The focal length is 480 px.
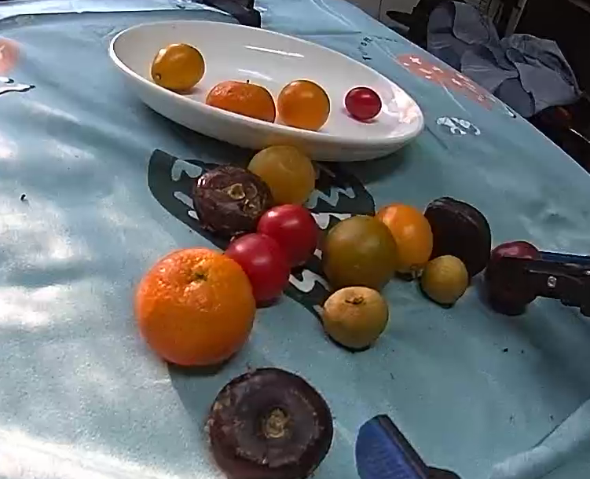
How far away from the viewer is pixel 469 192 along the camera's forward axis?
0.37m

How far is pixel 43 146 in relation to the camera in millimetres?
266

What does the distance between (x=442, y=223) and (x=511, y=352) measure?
80mm

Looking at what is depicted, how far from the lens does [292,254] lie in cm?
23.4

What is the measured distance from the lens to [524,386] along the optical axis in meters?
0.23

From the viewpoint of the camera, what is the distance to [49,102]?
318 mm

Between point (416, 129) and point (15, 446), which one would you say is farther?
point (416, 129)

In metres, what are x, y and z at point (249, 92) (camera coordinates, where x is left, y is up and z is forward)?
(0.025, 0.093, 0.295)

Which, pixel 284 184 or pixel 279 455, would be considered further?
pixel 284 184

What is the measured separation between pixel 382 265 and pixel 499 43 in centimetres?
139.7

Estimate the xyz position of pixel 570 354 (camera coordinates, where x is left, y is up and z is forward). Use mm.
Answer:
(-174, -63, 256)

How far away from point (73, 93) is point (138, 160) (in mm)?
112

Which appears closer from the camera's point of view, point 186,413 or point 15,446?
point 15,446

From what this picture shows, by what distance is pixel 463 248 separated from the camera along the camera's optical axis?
264mm

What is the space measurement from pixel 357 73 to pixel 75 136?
288 mm

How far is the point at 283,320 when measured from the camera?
0.21 m

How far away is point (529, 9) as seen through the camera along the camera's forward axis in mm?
1445

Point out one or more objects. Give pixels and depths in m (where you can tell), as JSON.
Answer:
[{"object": "white oval dish", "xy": [393, 130]}, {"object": "dark wrinkled fruit", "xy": [270, 429], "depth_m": 0.152}]
